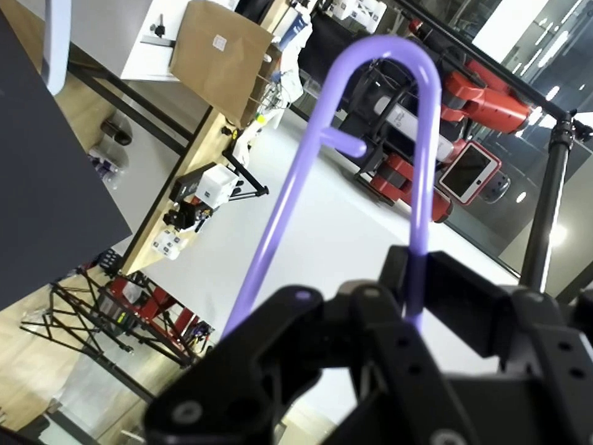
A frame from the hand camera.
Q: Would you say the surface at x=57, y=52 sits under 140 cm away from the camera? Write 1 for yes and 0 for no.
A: 1
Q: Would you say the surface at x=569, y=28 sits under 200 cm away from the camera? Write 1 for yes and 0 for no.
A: 0
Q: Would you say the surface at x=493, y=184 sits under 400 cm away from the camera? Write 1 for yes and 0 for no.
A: 1
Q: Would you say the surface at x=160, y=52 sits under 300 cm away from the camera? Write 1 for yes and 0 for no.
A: 1
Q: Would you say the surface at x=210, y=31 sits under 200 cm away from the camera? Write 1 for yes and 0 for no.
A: 1
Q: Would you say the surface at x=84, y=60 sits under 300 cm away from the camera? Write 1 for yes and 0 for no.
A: 1
